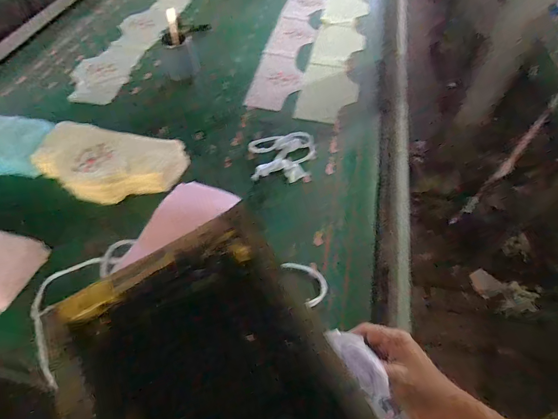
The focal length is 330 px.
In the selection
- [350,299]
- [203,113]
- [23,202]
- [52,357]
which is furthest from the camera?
[203,113]

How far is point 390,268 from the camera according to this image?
2.187 feet

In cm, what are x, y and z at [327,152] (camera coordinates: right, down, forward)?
(12.5, -14.5, 85.2)

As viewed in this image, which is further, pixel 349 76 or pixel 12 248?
pixel 349 76

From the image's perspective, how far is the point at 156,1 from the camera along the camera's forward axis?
55.07 inches

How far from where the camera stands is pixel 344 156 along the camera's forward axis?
0.879m

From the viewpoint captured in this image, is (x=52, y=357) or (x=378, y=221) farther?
(x=378, y=221)

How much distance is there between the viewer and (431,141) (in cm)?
194.5

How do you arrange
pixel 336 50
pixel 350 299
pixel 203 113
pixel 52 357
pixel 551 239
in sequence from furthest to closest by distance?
pixel 551 239 > pixel 336 50 > pixel 203 113 > pixel 350 299 > pixel 52 357

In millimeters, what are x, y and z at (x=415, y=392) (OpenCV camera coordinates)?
(159, 213, 392)

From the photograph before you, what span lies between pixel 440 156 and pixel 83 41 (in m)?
1.804

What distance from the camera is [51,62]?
112.0cm

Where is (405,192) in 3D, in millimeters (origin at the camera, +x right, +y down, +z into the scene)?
(296, -41, 784)

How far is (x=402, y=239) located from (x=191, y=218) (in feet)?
1.456

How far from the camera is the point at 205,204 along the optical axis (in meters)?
0.693

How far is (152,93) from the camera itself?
3.359 feet

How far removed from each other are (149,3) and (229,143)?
3.072ft

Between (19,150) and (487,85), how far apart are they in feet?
5.755

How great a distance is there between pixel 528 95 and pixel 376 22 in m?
0.653

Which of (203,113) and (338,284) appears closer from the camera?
(338,284)

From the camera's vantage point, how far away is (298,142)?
854 mm

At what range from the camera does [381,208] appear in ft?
2.595

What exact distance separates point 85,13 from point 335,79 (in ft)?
3.532
